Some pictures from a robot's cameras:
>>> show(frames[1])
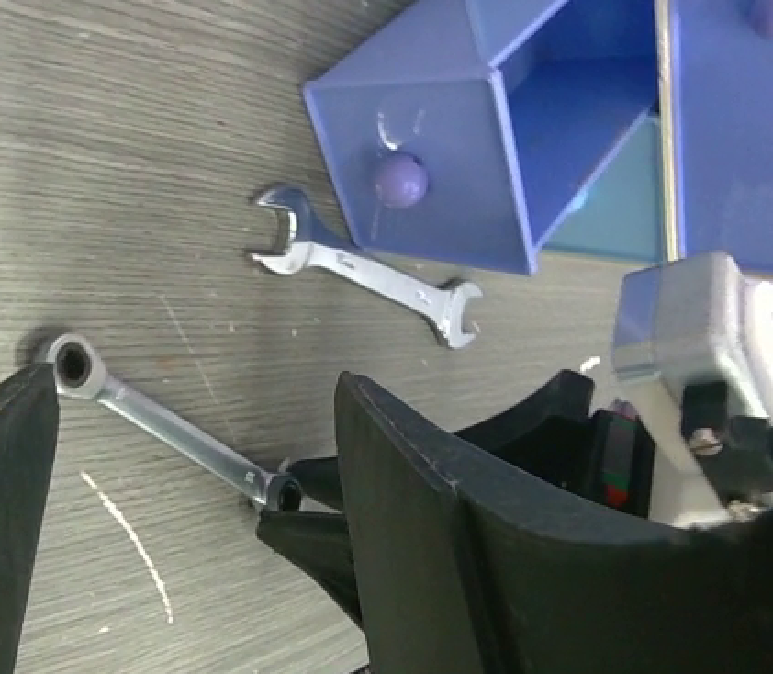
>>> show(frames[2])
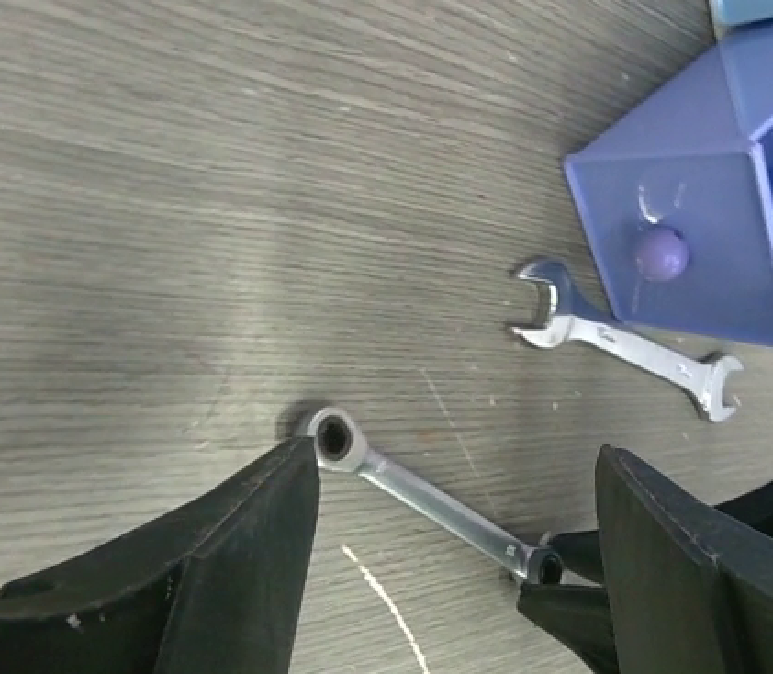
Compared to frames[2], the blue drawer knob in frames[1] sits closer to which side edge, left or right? left
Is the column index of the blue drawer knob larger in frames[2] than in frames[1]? yes
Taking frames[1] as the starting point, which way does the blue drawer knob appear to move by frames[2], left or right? right
